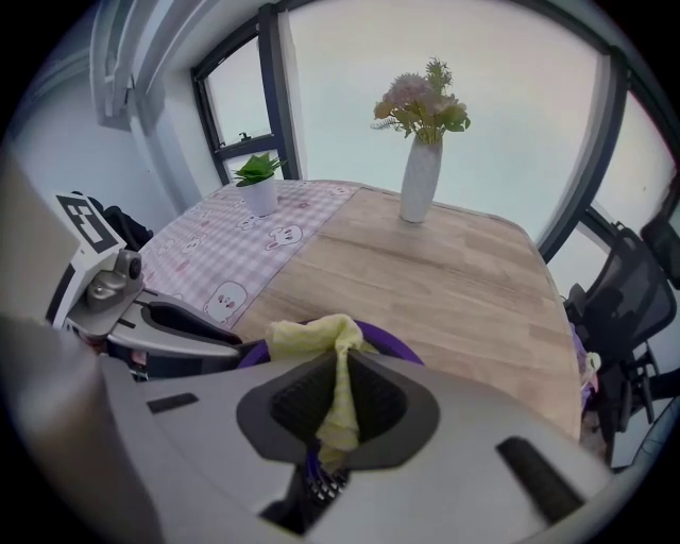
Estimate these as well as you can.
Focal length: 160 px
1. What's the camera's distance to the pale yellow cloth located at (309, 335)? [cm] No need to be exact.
12
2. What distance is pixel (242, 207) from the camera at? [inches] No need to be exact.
19
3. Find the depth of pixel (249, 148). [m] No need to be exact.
0.93
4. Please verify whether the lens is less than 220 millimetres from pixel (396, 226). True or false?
false
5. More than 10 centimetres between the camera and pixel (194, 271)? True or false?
true
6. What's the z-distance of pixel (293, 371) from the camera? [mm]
73
